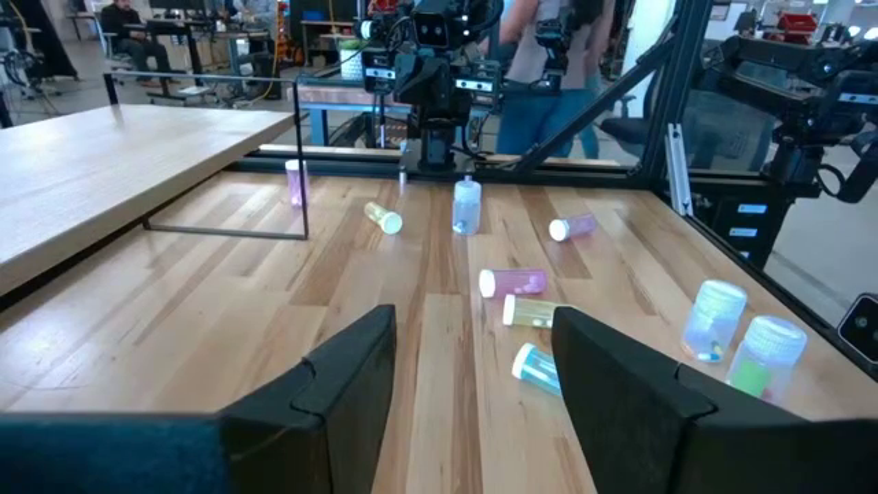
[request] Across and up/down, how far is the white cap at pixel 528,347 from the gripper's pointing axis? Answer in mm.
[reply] The sideways and vertical offset from the gripper's axis to the white cap at pixel 528,347 is 53 mm to the right and 123 mm down.
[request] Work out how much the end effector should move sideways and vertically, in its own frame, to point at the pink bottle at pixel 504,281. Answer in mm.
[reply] Move 48 mm to the right and 118 mm down.
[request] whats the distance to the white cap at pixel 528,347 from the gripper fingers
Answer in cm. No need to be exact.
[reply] 23 cm in a straight line.
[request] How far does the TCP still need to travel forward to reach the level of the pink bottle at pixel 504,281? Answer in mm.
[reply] 293 mm more.
